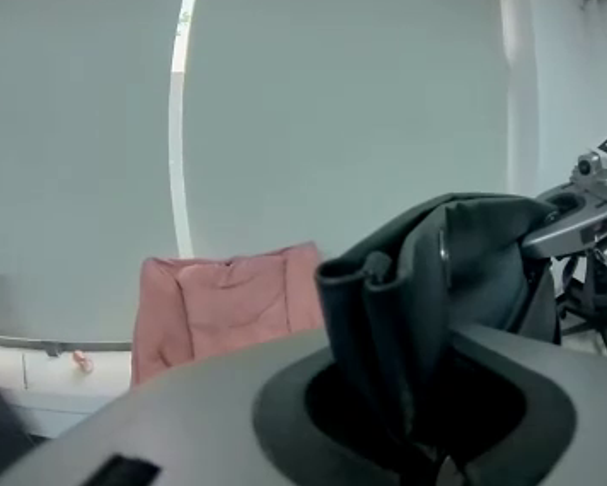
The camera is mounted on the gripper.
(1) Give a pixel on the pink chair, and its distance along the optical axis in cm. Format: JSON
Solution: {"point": [222, 302], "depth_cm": 96}
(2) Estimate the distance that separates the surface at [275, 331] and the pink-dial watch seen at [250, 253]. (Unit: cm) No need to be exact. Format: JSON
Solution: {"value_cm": null}
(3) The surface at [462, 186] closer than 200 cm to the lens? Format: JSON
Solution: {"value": true}
